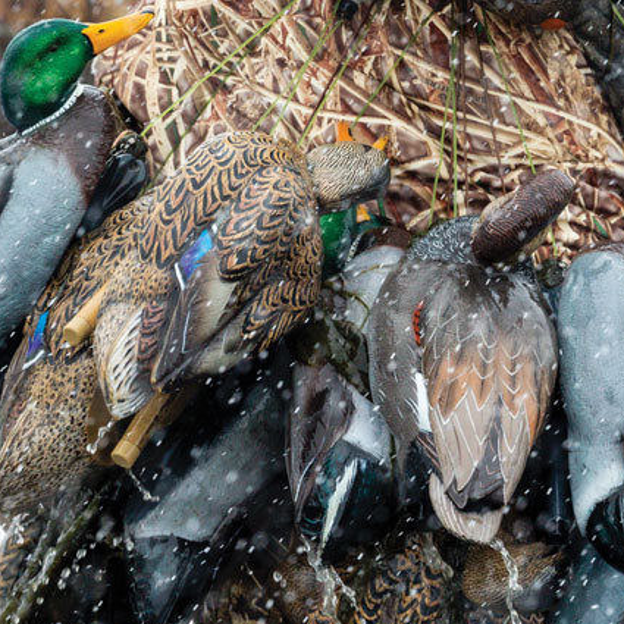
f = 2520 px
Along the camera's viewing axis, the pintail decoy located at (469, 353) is 199 cm out.
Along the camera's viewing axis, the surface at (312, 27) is 223 cm out.
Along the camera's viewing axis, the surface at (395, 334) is 203 cm out.
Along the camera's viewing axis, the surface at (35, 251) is 219 cm out.
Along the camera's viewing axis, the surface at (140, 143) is 229 cm out.
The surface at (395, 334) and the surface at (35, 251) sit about 36 cm from each other.
